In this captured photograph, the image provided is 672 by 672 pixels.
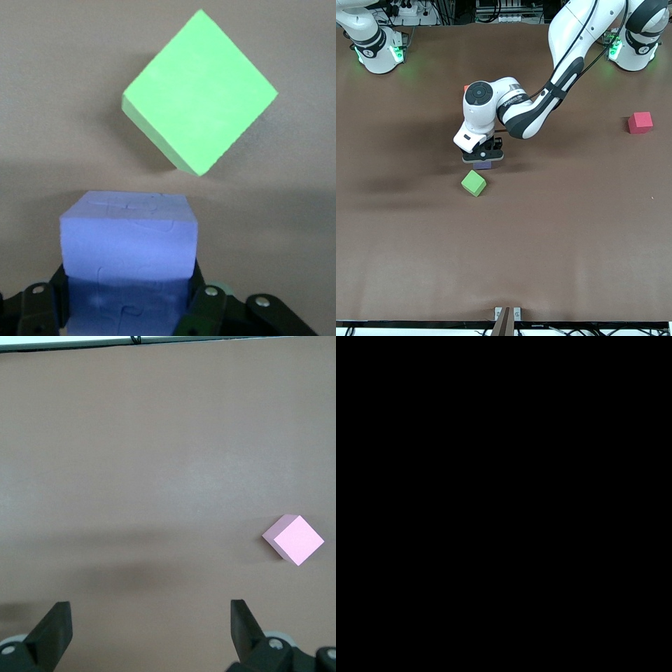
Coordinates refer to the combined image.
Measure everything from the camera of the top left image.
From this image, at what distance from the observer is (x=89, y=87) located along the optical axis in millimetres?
187

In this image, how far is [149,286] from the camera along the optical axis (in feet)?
0.399

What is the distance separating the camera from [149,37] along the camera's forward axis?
19.0 cm

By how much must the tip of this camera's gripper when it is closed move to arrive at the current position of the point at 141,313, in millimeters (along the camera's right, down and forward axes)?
(9, 3, -39)

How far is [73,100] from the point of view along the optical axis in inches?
7.31

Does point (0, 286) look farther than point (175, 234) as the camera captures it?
Yes

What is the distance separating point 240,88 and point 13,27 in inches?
6.12

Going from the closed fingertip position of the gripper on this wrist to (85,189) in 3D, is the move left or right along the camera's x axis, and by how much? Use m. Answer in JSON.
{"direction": "left", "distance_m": 0.038}

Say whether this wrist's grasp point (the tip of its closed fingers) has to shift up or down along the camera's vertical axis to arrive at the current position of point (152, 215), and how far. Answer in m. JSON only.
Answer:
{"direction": "up", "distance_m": 0.042}

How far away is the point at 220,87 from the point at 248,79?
0.015 metres

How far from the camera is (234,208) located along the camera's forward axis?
20.9cm

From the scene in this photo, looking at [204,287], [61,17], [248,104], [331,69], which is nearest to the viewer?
[204,287]

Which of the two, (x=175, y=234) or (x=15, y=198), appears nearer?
(x=175, y=234)

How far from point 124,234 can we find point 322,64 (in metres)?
0.195

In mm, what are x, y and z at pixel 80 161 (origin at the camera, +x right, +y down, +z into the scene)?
(-63, -5, 189)

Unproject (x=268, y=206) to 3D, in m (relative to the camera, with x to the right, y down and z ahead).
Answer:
(0.077, 0.030, 0.213)

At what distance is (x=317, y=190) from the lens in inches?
8.57

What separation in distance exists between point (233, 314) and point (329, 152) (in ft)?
0.533

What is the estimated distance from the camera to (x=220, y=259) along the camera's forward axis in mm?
210

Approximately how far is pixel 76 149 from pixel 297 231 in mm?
180

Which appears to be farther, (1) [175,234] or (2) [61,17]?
(2) [61,17]

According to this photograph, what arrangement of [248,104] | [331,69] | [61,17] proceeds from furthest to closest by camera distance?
[331,69] → [61,17] → [248,104]

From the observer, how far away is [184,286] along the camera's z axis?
0.404 ft

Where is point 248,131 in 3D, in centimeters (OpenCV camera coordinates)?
(6.0, -2.7, 20.6)

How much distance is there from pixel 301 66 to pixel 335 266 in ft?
0.523

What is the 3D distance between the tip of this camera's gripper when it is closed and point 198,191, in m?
0.076

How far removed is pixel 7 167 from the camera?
18.2 centimetres
